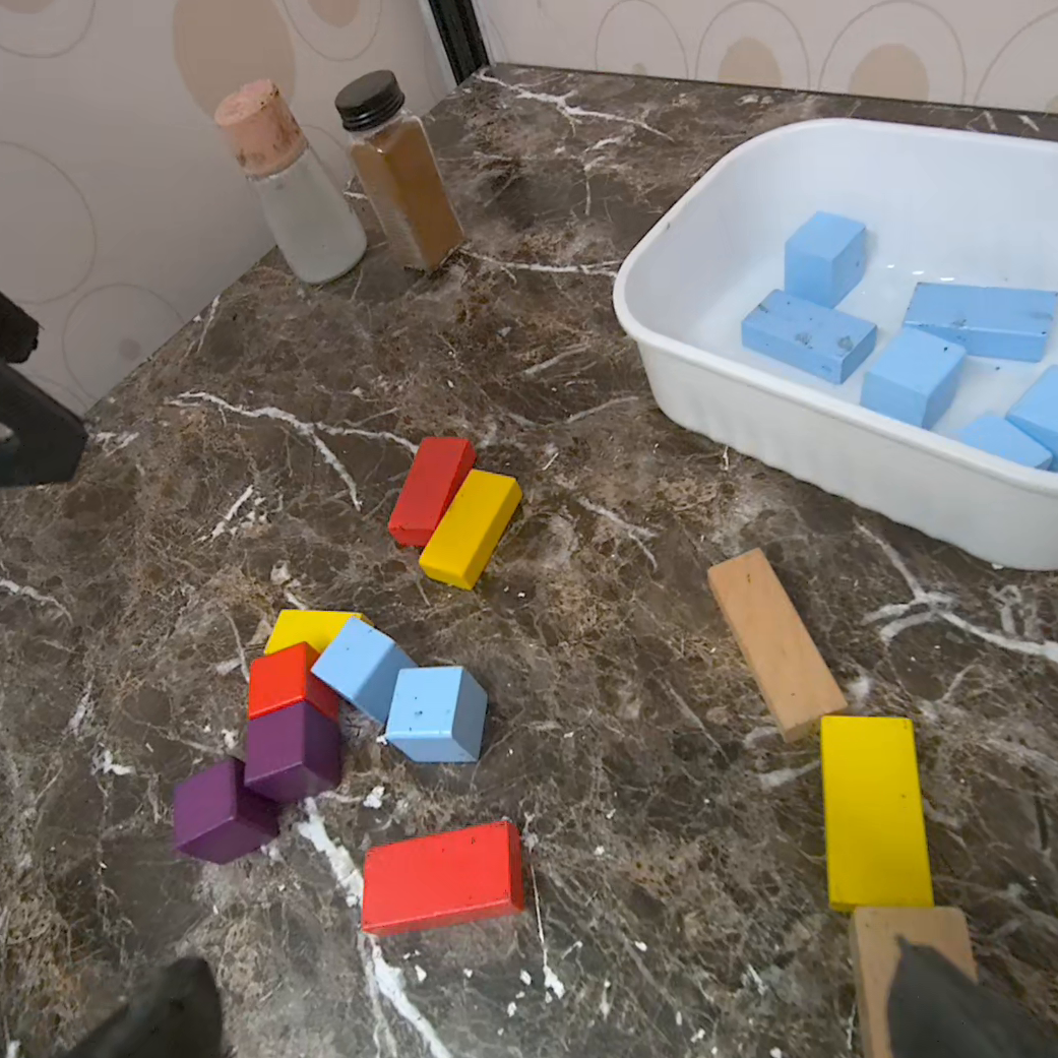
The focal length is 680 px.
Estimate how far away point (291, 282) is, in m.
0.556
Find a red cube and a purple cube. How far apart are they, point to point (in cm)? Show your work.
Red cube: pixel (282, 673), depth ≈ 31.3 cm
Purple cube: pixel (227, 821), depth ≈ 28.1 cm
Gap across the image ≈ 5.5 cm
Depth gap = 31.3 - 28.1 = 3.2 cm
Distance = sqrt(gap across the image^2 + depth gap^2) = sqrt(5.5^2 + 3.2^2) = 6.4 cm
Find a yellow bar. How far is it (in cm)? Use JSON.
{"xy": [877, 843], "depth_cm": 22.4}
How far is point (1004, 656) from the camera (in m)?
0.257
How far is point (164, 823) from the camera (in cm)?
32.6
